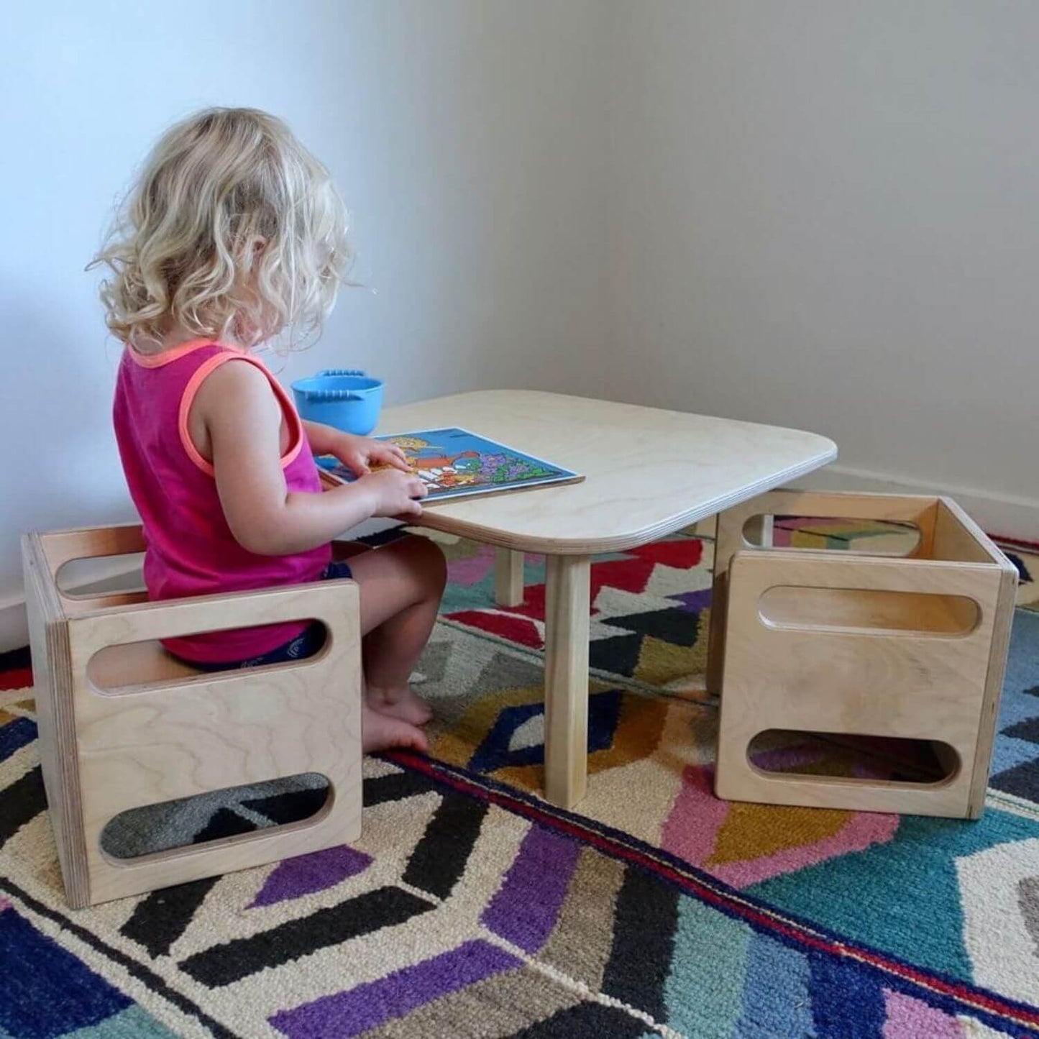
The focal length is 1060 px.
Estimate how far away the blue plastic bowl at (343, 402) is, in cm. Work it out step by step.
Edges: (292, 395), (383, 395)
Actual span ≈ 10.5 cm
Span in pixels = 383 − 292 = 91 px
Distance = focal length × actual span ÷ span in pixels = 1060 × 10.5 ÷ 91 = 122.3 cm
